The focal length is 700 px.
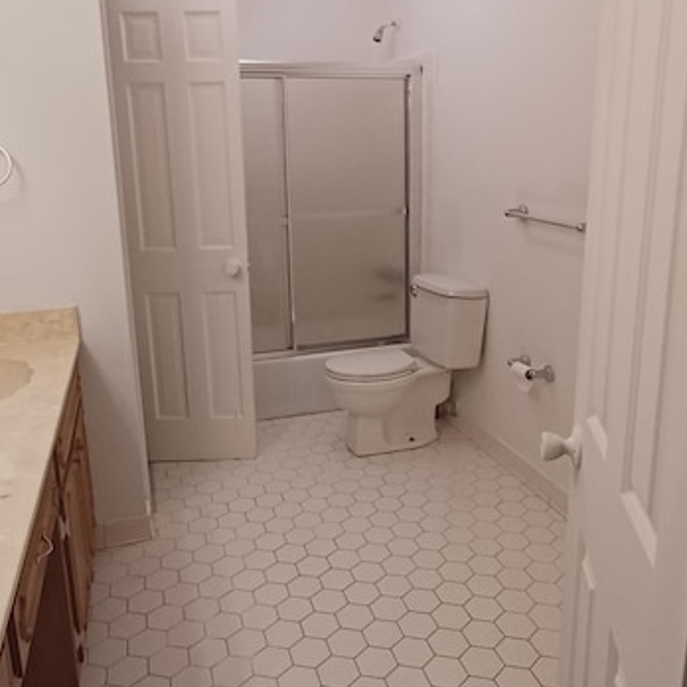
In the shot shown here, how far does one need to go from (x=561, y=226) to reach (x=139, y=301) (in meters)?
1.78

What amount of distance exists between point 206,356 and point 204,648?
4.53 feet

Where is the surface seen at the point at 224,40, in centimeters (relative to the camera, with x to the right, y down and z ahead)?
(-48, -123, 279)

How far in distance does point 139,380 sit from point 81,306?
601mm

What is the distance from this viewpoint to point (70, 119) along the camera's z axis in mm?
2190

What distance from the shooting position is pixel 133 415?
2.53 meters

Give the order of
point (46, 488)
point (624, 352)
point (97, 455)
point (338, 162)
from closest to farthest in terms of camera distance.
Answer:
1. point (624, 352)
2. point (46, 488)
3. point (97, 455)
4. point (338, 162)

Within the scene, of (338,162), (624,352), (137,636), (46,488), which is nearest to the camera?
(624,352)

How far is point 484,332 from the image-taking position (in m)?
3.21

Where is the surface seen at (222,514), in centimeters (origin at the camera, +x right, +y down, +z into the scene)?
(-48, 67, 279)

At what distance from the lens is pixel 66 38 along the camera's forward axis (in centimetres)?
212

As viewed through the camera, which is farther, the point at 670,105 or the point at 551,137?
the point at 551,137

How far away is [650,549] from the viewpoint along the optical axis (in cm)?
74

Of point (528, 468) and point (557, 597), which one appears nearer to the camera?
point (557, 597)

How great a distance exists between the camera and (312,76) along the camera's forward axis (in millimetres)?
3563

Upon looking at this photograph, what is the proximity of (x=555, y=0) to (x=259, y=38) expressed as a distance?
1.99m

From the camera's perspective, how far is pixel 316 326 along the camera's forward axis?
386 centimetres

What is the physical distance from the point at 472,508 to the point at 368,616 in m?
0.79

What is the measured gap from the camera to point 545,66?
2538 millimetres

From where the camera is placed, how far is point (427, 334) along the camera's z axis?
3.38 m

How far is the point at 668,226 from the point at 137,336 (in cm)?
262

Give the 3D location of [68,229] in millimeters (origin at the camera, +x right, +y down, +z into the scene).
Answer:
(-893, -371, 2269)

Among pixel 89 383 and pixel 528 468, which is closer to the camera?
pixel 89 383
